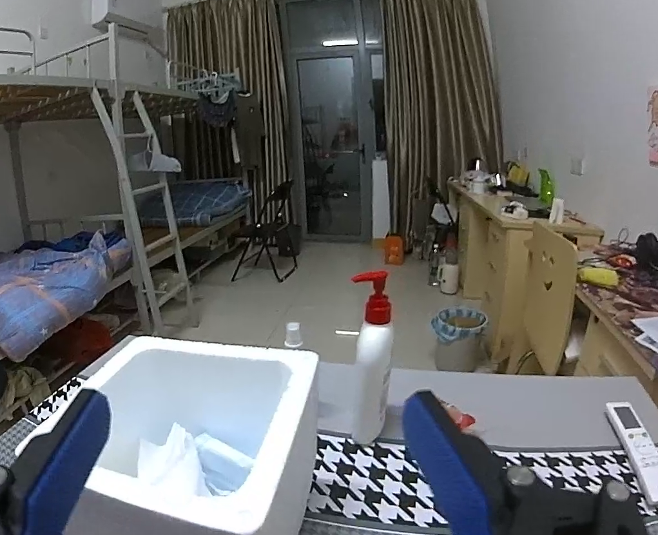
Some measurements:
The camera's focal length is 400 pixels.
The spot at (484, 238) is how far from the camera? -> 2.56 m
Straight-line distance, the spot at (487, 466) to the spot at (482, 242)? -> 2.68 m
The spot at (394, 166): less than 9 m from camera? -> yep
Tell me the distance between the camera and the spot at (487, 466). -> 0.08 m
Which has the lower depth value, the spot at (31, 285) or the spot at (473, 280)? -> the spot at (31, 285)
